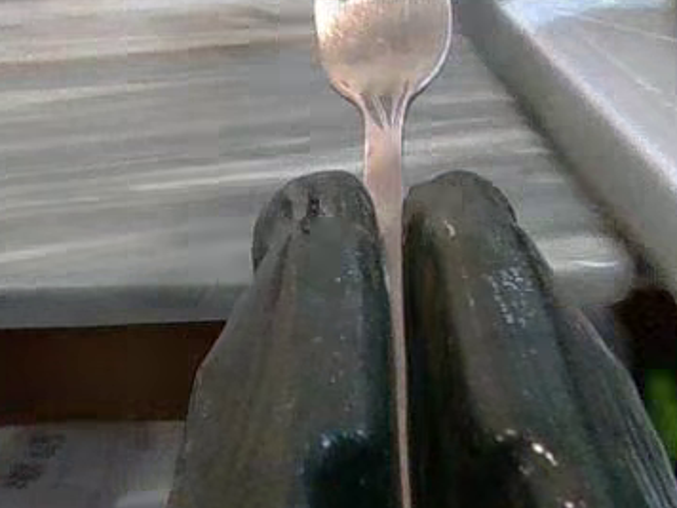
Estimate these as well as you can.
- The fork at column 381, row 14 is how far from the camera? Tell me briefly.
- About 5.0 inches from the camera.
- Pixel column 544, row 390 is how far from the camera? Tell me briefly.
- About 2.5 inches from the camera.
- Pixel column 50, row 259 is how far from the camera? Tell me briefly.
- About 9.9 inches from the camera.
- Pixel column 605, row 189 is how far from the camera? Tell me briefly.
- About 14.7 inches from the camera.
